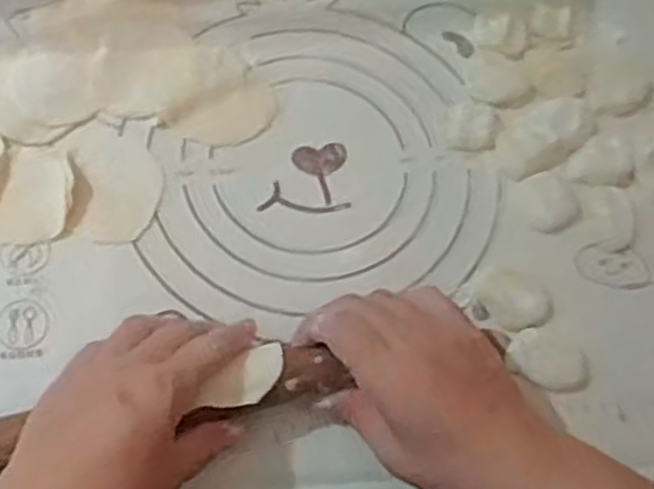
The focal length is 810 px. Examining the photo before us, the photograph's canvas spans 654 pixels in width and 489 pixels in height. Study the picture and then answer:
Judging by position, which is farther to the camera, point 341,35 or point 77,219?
point 341,35

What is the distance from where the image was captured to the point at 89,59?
1.645 feet

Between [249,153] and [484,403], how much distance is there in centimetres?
21.3

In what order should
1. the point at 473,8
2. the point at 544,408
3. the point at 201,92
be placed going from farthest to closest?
the point at 473,8
the point at 201,92
the point at 544,408

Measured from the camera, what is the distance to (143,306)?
1.481ft

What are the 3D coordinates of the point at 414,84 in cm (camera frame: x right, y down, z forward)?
(5.5, -10.3, 53.2)

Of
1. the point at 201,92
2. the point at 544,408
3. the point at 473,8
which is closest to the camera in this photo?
the point at 544,408

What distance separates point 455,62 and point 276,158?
0.457 ft

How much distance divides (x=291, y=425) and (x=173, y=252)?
12.2cm

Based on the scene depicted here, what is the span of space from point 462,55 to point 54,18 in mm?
267

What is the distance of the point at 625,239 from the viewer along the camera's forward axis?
505 mm

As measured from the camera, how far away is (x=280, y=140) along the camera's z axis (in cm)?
50.7

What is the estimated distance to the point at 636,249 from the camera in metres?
0.50

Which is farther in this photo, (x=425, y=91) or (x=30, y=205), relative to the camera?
(x=425, y=91)

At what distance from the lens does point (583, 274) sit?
49.7cm

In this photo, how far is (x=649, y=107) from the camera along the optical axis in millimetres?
541

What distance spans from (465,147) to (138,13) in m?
0.23

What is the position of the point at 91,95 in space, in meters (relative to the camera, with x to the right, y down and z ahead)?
(-0.147, -0.093, 0.494)

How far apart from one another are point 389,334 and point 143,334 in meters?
0.12

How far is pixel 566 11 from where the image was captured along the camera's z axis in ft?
1.83

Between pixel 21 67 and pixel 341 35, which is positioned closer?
pixel 21 67

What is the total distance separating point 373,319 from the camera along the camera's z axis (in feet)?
1.31

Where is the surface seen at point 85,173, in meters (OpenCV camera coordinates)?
(-0.146, -0.043, 0.479)
